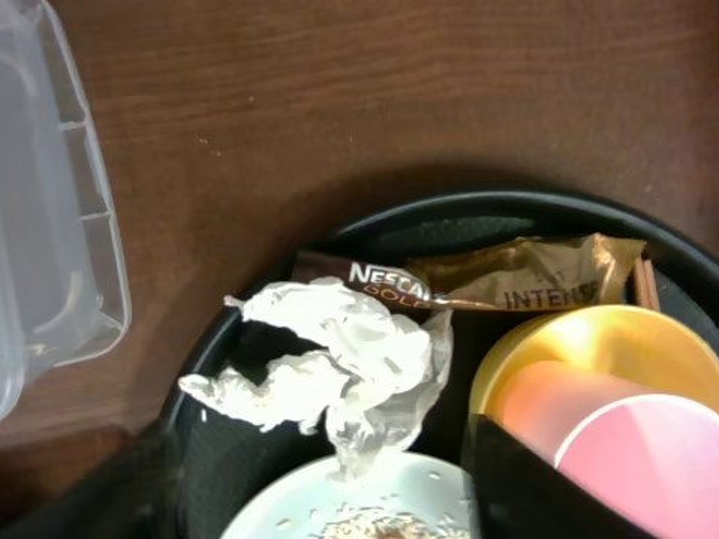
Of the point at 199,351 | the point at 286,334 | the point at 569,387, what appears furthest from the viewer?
the point at 286,334

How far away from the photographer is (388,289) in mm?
226

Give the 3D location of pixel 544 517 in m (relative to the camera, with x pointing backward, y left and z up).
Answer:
(-0.063, -0.023, -0.031)

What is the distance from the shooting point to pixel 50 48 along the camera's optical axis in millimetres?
233

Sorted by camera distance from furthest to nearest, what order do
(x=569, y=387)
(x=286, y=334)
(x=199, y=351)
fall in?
(x=286, y=334)
(x=199, y=351)
(x=569, y=387)

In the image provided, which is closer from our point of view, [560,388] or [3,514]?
[560,388]

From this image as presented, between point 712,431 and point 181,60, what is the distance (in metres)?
0.284

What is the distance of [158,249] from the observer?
25.1cm

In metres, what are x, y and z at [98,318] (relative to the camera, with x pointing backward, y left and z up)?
(-0.246, 0.138, -0.026)

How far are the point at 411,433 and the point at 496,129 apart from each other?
16.4 centimetres

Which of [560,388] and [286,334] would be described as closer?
[560,388]

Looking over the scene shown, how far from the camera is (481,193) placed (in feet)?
0.798

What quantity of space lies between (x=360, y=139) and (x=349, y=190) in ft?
0.090

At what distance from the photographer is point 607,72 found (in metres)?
0.269

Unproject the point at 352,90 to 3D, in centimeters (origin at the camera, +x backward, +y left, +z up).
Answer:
(-25.6, 0.4, 9.4)

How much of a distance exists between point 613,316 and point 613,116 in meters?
0.116

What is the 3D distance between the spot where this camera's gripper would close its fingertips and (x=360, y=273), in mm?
129

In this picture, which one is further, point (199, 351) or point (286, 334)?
point (286, 334)

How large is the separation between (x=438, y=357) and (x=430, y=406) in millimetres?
26

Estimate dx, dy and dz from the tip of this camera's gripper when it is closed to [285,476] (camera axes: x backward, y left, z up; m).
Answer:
(-0.150, 0.030, -0.072)

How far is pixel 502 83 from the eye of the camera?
0.864 ft

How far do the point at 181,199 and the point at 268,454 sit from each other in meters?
0.145

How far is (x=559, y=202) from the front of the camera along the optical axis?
0.247 metres

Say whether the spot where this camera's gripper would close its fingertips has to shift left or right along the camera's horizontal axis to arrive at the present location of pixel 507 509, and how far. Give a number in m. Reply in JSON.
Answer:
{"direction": "right", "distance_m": 0.030}

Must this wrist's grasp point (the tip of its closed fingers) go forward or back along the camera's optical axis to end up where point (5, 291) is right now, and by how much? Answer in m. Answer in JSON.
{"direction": "forward", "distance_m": 0.056}

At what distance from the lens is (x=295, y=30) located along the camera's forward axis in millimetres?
250

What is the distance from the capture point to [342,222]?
241 millimetres
